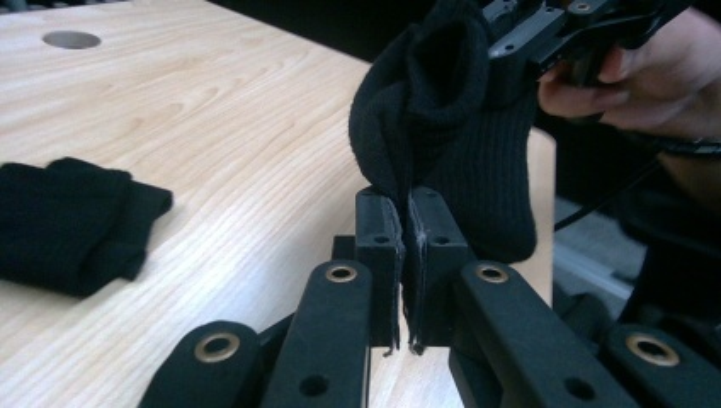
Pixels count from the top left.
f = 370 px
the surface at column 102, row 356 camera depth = 7 inches
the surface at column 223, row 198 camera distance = 10 inches
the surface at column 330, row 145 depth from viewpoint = 14 inches
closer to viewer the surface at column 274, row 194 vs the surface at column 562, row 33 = the surface at column 562, row 33
